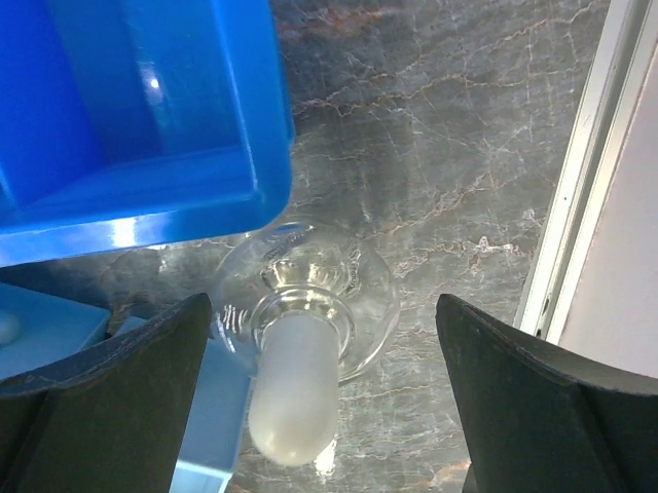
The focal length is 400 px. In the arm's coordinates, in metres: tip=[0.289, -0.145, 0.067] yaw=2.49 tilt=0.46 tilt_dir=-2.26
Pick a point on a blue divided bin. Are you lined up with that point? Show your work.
Blue divided bin: at (147, 130)
Where the gripper would land: (320, 244)
Offset right in the picture ≈ -0.075 m
Offset up in the picture ≈ 0.057 m
Picture right, in the arm's axes = (cos(yaw), sin(yaw)) = (cos(2.49), sin(2.49)) = (-0.795, 0.606)
Picture up, in the arm's axes = (-sin(yaw), cos(yaw)) = (-0.606, -0.795)
Move = offset right · picture right + offset up · picture up = -0.075 · (-0.795, 0.606) + 0.057 · (-0.606, -0.795) = (0.025, -0.091) m
Goal = tip + move = (0.289, -0.145) + (0.025, -0.091) = (0.314, -0.236) m
Length of the move = √(0.025² + (-0.091)²) = 0.094 m
Lined up (within 0.02 m)? 0.094 ≥ 0.02, so no
